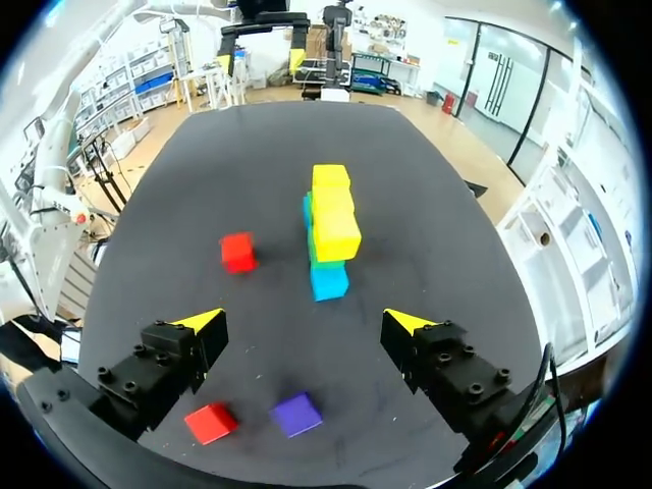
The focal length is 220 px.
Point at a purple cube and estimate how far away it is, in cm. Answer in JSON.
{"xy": [295, 415], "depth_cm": 12.1}
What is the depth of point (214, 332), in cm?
8.7
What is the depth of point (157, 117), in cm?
267.6
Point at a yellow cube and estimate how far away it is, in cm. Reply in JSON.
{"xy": [338, 236], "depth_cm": 15.2}
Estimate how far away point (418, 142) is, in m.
0.451
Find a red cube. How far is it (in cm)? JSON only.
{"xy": [238, 260], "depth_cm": 21.1}
